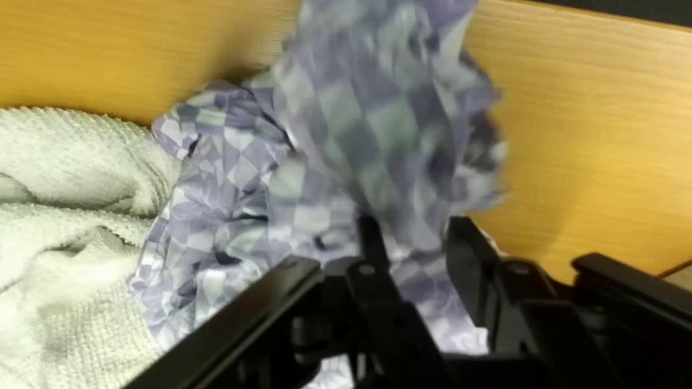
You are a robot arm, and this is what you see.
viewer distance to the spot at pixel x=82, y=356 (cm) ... 29.0
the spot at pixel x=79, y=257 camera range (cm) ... 28.9
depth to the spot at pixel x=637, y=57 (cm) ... 27.5
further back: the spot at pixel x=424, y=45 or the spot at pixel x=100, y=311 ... spot at pixel x=100, y=311
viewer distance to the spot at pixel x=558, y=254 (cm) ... 31.8
